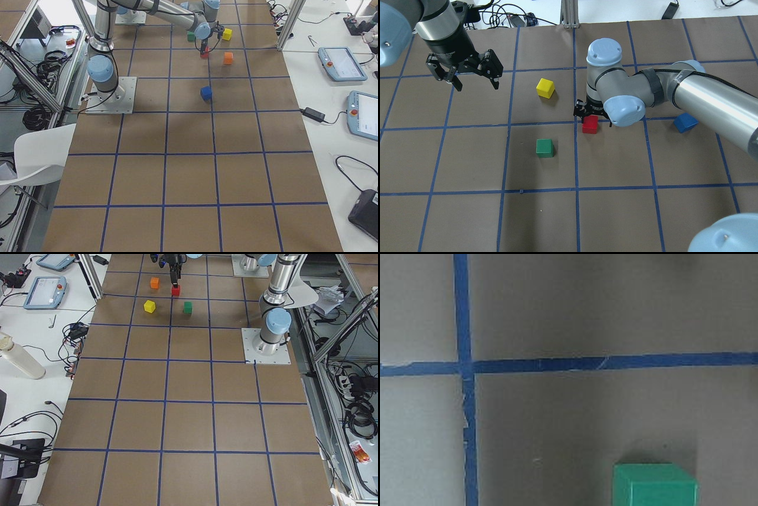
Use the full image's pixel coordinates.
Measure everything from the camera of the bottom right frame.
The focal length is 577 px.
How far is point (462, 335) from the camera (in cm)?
42.8
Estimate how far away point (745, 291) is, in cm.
42.8
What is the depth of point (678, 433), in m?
0.452
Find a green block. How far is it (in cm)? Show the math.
Pixel: (654, 502)
Edge pixels: (611, 504), (697, 504)
Size in the image = 697 − 611 = 86 px
Actual size ≈ 6.5 cm
Depth = focal length × actual size ÷ size in the image = 577 × 6.5 ÷ 86 = 43.6 cm
